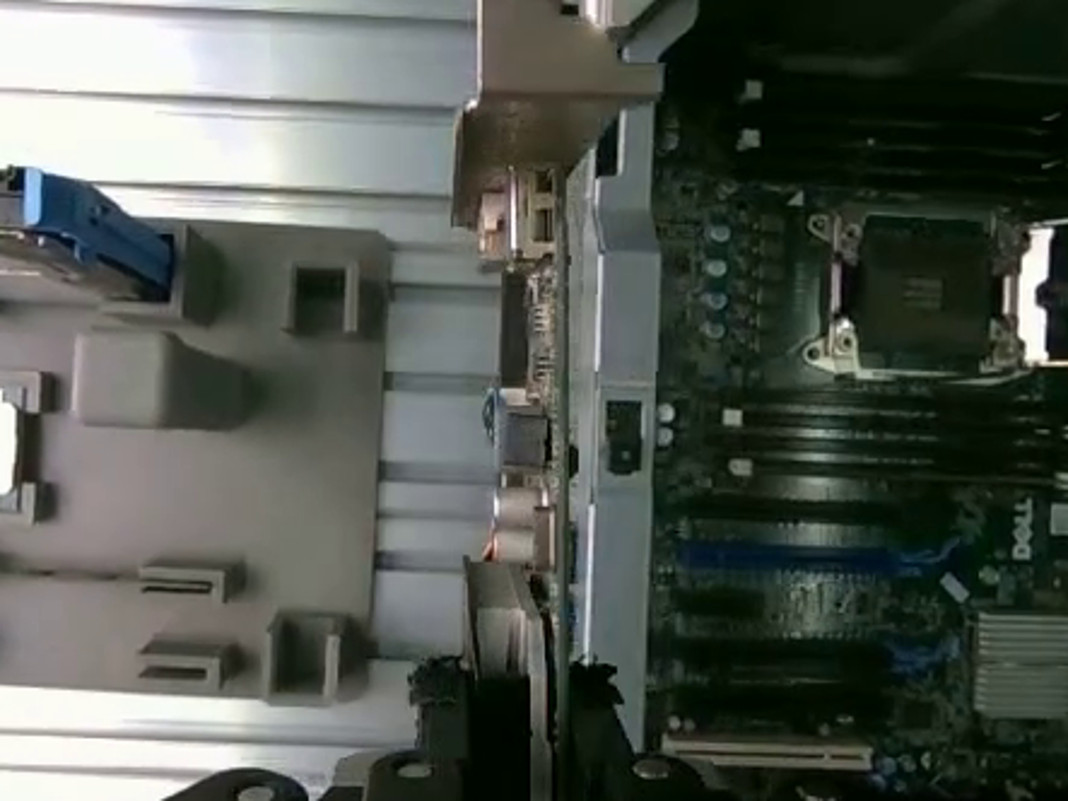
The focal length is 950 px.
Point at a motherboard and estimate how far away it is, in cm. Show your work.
Location: (948, 408)
Edge pixels: (941, 88), (941, 792)
Size in pixels = 792 - 88 = 704 px
Actual size ≈ 30.7 cm
Depth = focal length · actual size / size in pixels = 950 · 30.7 / 704 = 41.4 cm
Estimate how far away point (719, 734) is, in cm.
40.5
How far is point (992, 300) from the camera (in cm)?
40.9
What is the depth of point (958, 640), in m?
0.410
